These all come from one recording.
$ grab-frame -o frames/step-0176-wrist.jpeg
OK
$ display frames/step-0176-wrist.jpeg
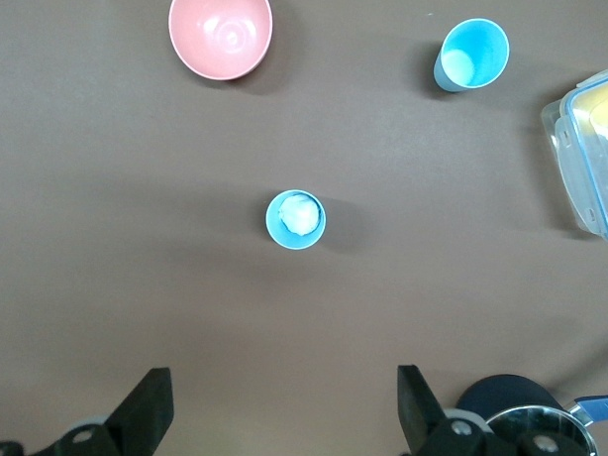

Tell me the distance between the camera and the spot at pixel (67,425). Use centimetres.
68.5 cm

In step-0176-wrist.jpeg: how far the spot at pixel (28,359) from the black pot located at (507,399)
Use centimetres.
78.2 cm

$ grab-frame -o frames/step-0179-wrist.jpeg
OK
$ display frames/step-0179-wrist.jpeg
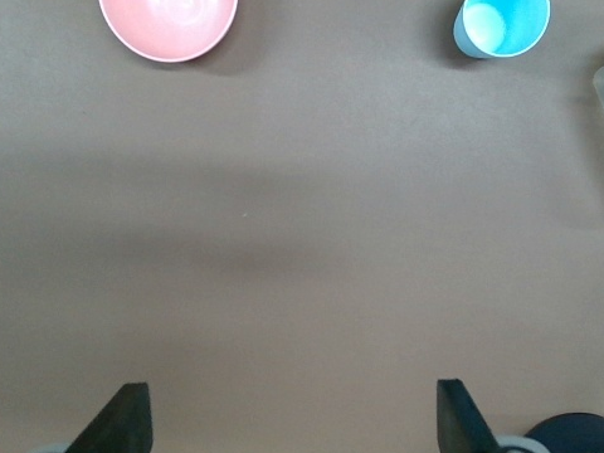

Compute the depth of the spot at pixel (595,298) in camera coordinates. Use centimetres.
54.7 cm

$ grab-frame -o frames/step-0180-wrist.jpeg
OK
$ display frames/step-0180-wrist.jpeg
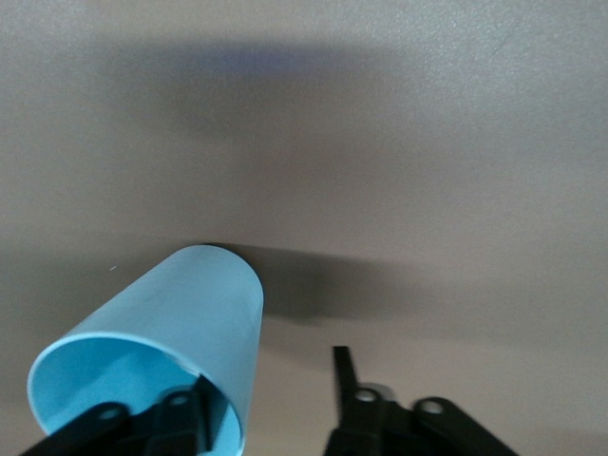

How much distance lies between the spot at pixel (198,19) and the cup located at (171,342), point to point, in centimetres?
12.8 cm

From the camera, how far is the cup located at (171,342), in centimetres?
11.9 cm

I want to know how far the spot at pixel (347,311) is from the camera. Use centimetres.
20.5 cm

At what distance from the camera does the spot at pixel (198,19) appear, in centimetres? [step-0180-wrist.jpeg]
15.2 cm

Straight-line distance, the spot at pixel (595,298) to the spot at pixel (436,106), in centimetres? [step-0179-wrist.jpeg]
29.1 cm

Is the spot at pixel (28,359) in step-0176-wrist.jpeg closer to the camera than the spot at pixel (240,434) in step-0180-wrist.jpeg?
nope

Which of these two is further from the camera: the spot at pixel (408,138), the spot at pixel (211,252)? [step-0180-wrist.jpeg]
the spot at pixel (211,252)

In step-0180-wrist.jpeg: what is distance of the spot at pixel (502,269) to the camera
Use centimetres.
18.4 cm

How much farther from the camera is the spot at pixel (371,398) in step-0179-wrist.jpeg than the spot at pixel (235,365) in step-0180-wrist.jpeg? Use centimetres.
45.8 cm

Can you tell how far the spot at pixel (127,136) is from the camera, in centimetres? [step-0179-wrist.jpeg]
55.3 cm

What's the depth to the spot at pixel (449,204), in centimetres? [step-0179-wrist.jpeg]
53.9 cm

